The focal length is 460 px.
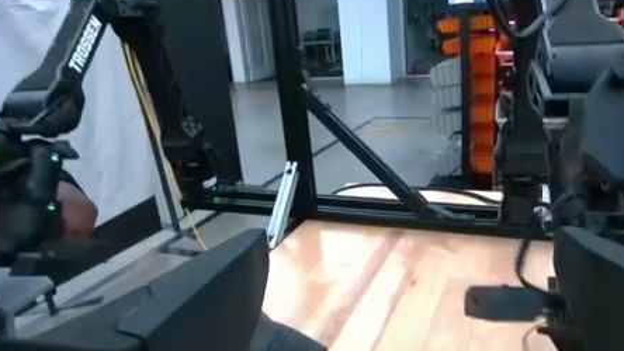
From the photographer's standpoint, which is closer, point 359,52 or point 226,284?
point 226,284

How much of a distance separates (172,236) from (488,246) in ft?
8.742

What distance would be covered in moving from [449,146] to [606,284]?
328.3 cm

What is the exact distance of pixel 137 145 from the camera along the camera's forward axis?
2829 mm

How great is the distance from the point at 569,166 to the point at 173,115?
730 millimetres

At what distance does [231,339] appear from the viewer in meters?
0.087

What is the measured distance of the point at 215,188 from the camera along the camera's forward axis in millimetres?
956

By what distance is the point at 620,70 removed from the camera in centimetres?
23.4

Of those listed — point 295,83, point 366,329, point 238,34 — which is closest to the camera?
point 366,329

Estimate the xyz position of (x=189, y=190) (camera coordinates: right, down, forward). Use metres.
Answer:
(-0.244, 0.029, 0.950)

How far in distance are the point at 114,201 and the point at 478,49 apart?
2352 millimetres

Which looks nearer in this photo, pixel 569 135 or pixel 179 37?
pixel 569 135

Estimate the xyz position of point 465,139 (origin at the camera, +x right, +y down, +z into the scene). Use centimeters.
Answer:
(104.9, -24.4, 298.8)

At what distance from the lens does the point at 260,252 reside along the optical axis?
0.334ft

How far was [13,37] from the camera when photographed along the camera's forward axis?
2.091m

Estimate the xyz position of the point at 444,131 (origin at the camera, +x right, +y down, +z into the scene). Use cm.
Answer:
(94.3, -31.3, 312.6)

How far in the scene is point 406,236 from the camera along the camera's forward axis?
0.722 m

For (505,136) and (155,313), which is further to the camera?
(505,136)

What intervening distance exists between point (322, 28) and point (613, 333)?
558.5 cm

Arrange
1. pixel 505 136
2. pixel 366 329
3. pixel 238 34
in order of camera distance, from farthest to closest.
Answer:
1. pixel 238 34
2. pixel 505 136
3. pixel 366 329

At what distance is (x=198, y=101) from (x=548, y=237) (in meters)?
2.768

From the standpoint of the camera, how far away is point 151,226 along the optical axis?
293.8cm

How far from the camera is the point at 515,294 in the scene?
272mm
